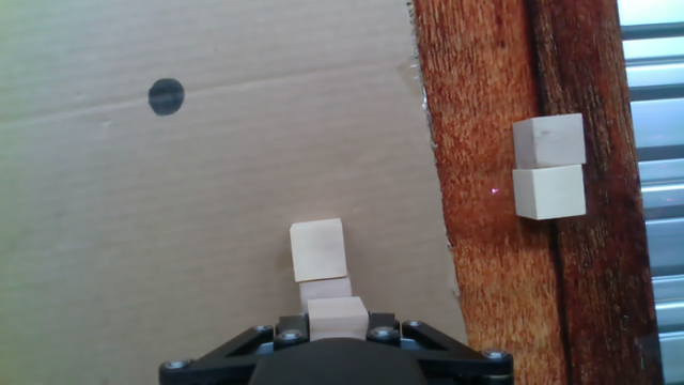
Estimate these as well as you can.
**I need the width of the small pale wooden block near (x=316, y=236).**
2.9 cm.

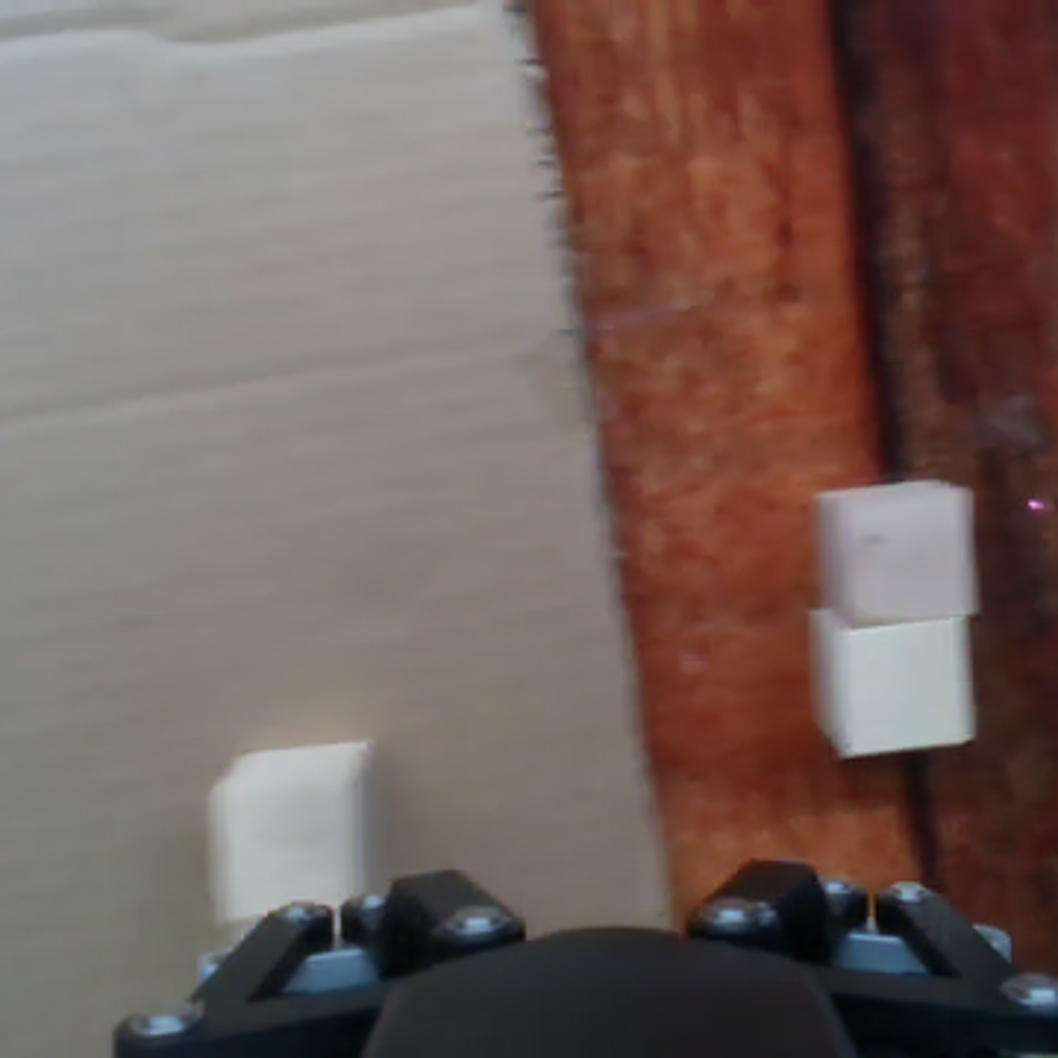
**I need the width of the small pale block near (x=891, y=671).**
3.3 cm.

